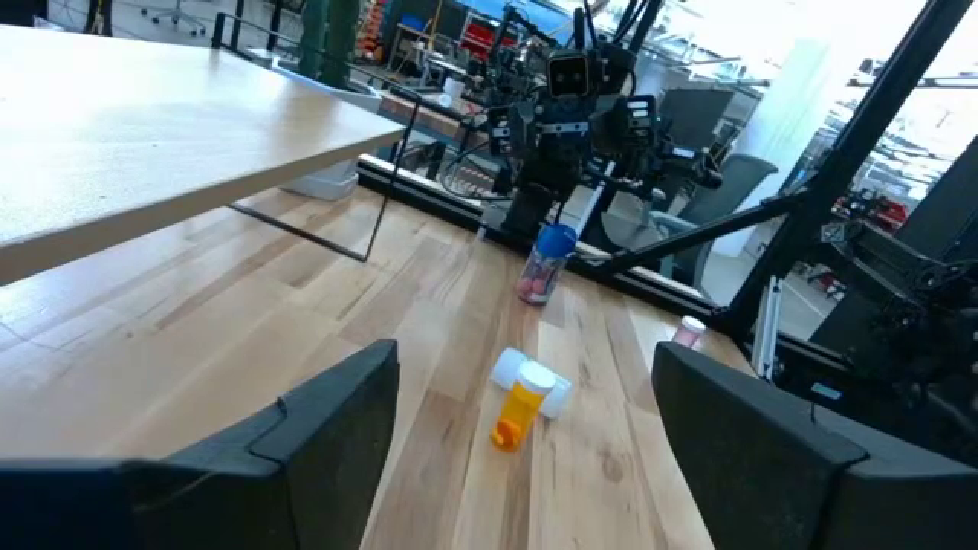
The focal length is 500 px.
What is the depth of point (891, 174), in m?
3.46
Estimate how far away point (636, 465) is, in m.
0.39
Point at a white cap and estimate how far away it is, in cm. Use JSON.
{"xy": [691, 323], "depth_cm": 55.6}
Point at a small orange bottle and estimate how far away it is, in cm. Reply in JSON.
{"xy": [535, 382], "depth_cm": 32.8}
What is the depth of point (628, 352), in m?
0.57
